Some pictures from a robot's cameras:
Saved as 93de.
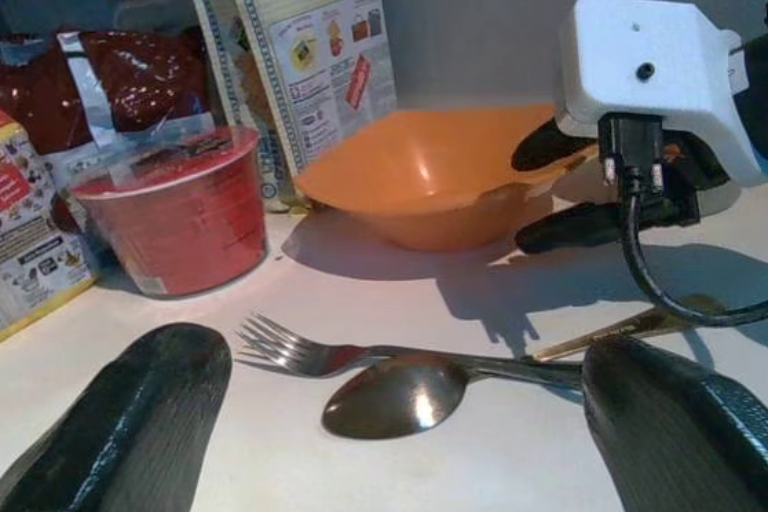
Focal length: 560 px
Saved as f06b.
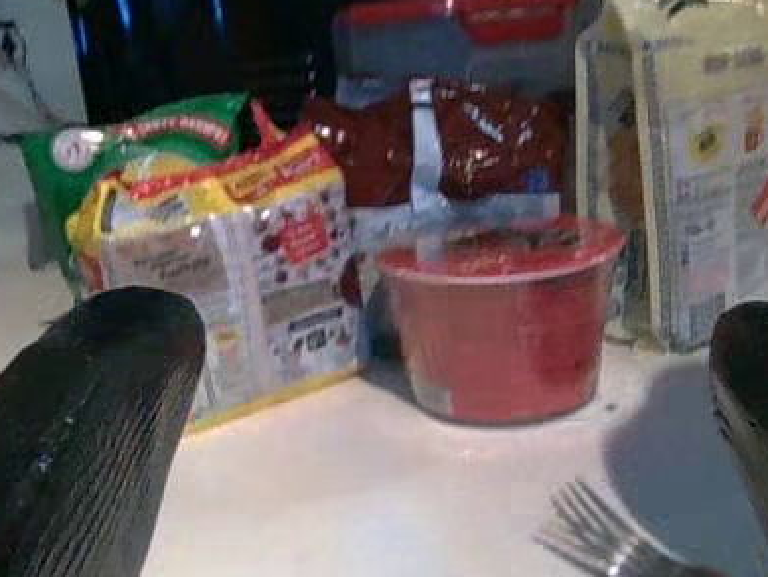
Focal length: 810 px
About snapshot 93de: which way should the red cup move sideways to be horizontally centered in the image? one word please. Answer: right
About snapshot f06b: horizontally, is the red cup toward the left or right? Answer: right
